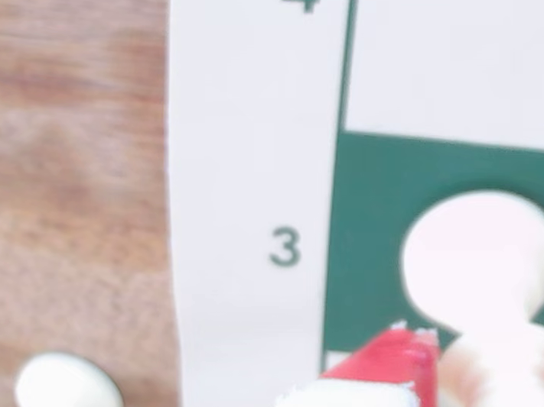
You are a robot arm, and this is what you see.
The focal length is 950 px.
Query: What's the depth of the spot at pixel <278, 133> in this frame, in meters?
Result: About 0.122 meters.
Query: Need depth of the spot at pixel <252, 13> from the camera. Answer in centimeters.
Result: About 11.4 centimeters.
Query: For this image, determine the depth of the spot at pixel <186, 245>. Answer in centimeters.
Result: About 13.3 centimeters.
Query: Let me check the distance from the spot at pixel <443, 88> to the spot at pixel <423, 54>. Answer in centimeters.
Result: About 0.5 centimeters.
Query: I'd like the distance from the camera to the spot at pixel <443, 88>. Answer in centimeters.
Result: About 11.6 centimeters.
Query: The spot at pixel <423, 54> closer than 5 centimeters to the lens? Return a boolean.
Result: False
